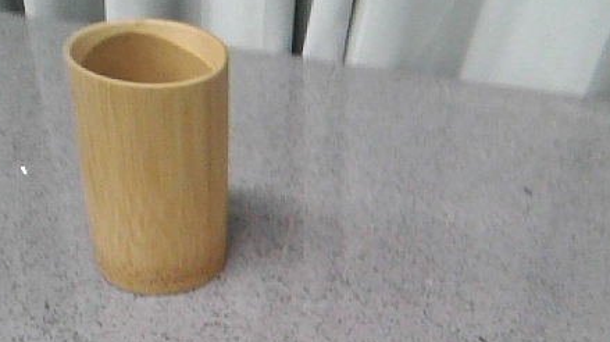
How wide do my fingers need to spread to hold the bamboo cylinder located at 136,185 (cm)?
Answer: 7.3
